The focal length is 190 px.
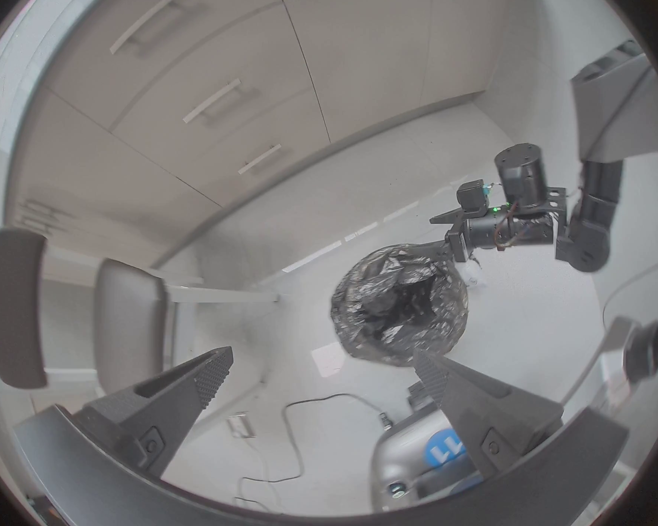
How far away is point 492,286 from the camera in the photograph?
20.53 inches

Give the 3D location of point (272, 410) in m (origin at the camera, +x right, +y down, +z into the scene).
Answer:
(-0.199, 0.538, 0.576)

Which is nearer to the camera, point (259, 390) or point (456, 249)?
point (456, 249)

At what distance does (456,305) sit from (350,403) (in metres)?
0.45

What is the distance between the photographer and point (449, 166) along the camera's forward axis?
608mm

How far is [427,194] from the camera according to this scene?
0.61 m

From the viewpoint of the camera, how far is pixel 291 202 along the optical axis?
2.324 feet

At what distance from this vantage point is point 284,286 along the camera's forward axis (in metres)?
0.65

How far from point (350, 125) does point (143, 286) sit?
685 mm

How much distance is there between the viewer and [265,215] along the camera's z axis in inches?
28.46

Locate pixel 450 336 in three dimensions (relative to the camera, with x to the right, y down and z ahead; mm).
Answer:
(233, 141, 321)

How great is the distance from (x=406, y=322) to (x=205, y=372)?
411 mm

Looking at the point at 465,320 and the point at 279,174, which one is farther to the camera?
the point at 279,174

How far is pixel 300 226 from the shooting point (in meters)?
0.68

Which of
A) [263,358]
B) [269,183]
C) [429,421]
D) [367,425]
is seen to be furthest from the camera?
[269,183]

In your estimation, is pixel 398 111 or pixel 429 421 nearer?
pixel 429 421

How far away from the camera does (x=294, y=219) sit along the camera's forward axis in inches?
27.23

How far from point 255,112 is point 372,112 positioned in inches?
14.51

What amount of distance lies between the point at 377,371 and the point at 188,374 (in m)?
0.61

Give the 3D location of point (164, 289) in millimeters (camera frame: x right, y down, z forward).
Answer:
(-254, 43, 237)

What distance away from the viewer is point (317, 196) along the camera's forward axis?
68.9 cm

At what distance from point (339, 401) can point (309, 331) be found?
0.26m

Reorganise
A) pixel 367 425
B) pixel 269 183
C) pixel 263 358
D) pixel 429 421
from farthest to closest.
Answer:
pixel 269 183 → pixel 263 358 → pixel 367 425 → pixel 429 421
